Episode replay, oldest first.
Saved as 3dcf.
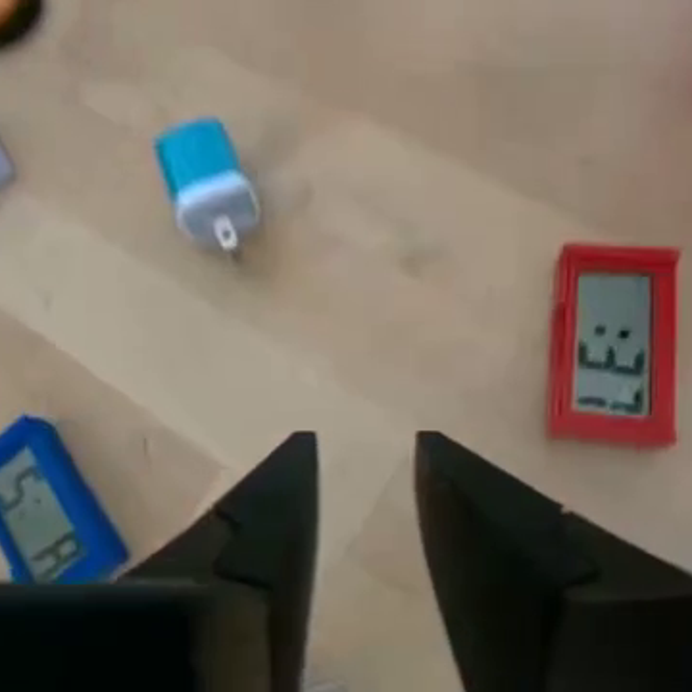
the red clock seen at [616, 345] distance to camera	19 centimeters
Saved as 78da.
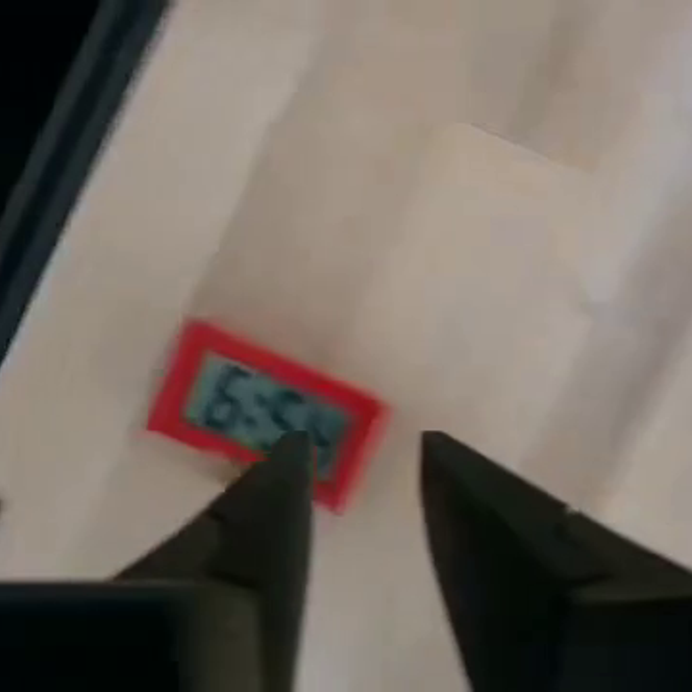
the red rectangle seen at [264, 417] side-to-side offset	left 2 centimeters
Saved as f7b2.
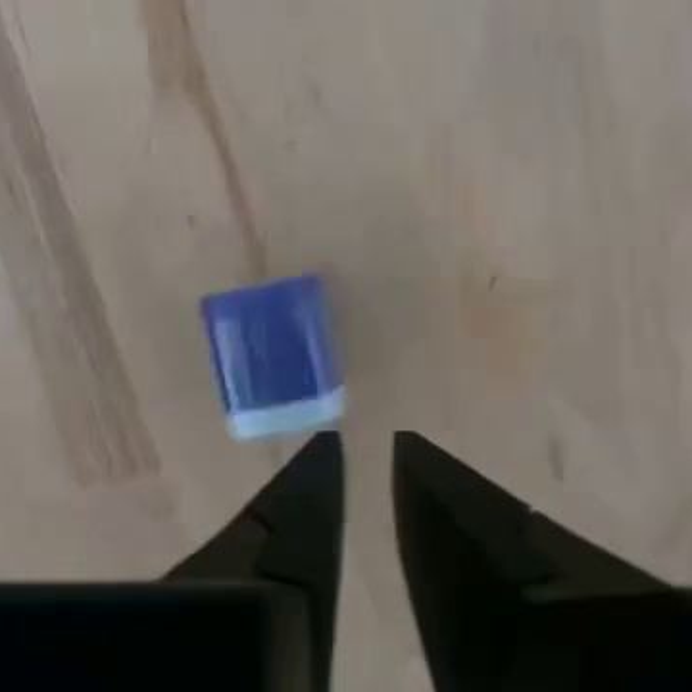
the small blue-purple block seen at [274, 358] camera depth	14 centimeters
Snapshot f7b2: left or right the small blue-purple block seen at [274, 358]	left
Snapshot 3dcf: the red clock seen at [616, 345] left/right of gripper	right
